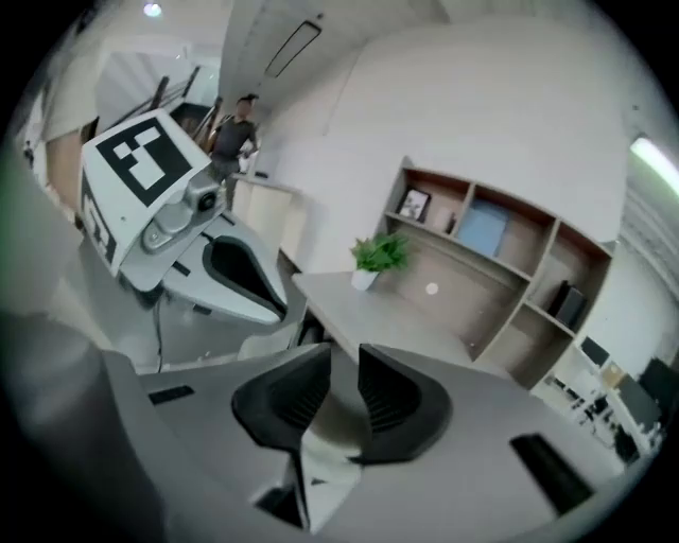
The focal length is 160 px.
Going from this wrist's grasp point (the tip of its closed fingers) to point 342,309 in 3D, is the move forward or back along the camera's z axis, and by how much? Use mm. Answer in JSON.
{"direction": "forward", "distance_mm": 415}

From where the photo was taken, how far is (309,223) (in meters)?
1.340

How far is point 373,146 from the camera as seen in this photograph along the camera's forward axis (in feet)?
2.773

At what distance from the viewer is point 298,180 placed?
1.505m

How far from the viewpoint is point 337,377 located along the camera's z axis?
0.722 meters

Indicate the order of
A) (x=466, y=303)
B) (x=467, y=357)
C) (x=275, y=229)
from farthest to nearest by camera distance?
1. (x=275, y=229)
2. (x=466, y=303)
3. (x=467, y=357)

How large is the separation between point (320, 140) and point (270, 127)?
2.420 meters

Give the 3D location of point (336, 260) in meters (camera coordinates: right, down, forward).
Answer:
(-0.050, -0.043, 1.101)

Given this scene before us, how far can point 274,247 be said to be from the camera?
1164 millimetres

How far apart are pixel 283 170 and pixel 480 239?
2.146 meters

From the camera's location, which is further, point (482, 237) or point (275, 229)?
point (275, 229)

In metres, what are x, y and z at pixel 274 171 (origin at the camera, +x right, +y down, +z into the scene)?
(-1.030, -1.408, 2.051)

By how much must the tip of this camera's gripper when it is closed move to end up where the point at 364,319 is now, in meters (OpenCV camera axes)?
(0.073, 0.121, 0.399)

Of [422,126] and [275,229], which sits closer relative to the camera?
[422,126]

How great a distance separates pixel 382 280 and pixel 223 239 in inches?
31.32

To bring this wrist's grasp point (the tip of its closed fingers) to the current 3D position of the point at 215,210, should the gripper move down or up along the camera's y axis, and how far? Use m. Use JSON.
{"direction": "up", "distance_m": 0.101}

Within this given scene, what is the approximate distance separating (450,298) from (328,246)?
2.781ft

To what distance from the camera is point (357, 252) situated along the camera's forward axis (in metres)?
0.621

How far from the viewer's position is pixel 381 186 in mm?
829

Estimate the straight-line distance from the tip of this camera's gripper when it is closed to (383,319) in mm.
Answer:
472

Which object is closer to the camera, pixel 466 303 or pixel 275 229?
pixel 466 303

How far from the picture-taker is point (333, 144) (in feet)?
3.655

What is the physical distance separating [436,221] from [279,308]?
624 mm

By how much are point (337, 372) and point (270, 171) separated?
277.1cm

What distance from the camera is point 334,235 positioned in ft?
3.645

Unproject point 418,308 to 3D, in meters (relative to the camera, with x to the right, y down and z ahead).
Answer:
(0.347, 0.194, 0.695)

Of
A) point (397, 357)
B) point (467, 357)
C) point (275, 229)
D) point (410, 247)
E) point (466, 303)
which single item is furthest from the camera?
point (275, 229)
